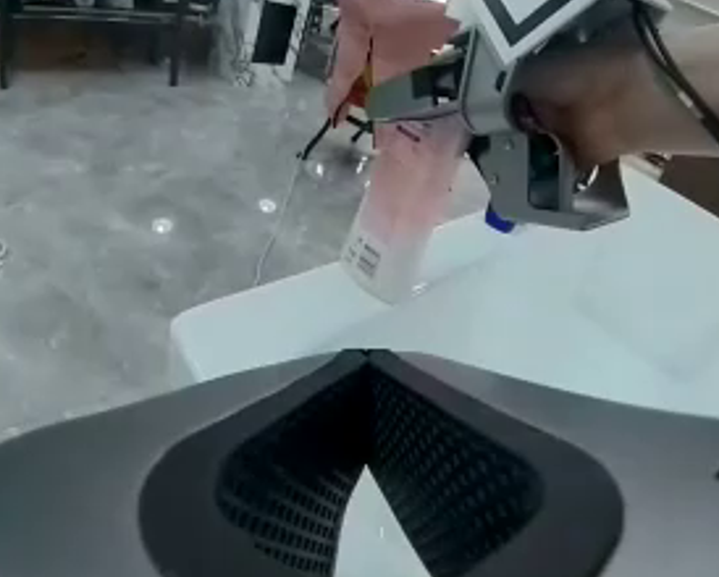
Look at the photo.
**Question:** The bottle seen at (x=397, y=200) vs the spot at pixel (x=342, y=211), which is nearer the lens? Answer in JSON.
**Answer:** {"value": "bottle seen at (x=397, y=200)"}

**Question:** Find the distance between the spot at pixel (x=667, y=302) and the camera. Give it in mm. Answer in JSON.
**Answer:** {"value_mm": 1158}

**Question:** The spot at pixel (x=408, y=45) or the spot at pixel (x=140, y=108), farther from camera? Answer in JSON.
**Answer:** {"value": "spot at pixel (x=140, y=108)"}

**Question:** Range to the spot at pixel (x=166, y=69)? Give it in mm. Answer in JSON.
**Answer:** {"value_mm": 2110}

